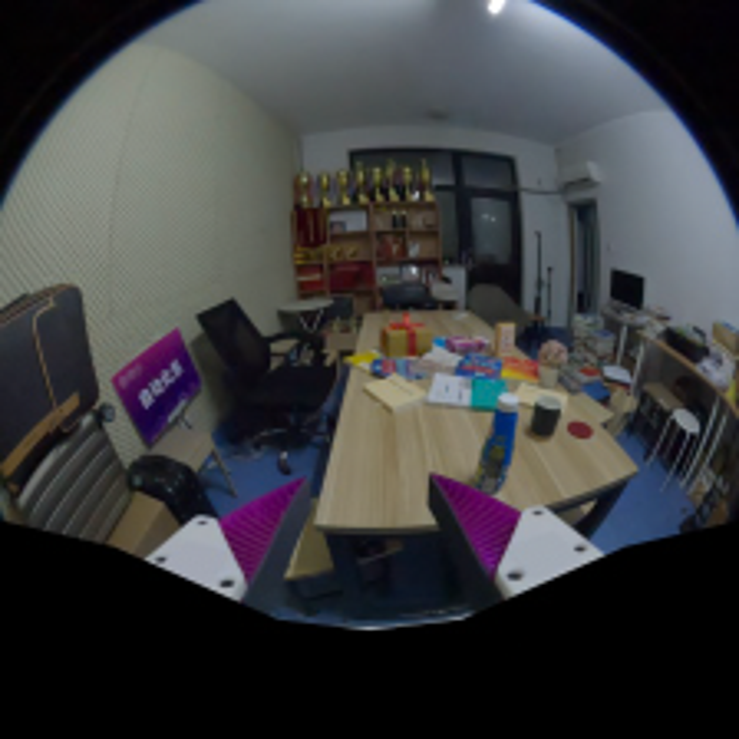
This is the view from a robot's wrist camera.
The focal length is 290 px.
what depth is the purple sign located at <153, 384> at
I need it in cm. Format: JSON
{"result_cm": 122.9}
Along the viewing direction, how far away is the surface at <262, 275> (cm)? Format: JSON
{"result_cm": 265.4}
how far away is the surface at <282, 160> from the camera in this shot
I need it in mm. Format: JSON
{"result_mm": 2700}
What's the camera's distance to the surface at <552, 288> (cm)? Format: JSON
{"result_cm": 367.5}
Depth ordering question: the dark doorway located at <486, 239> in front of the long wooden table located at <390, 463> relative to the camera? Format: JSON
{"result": false}
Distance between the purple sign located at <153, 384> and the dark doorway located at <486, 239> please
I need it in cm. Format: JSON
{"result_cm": 411.2}
